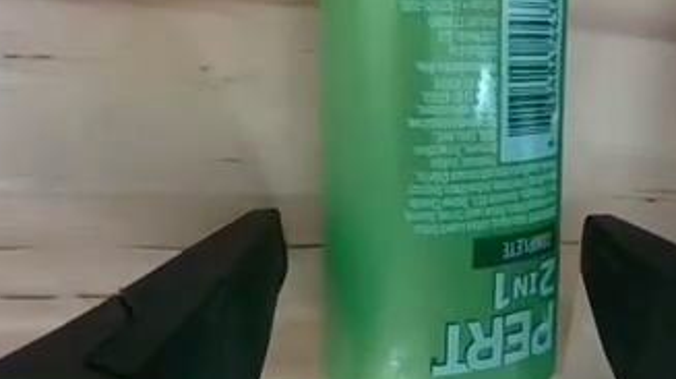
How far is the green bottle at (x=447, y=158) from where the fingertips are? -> My estimate: 2.1cm.
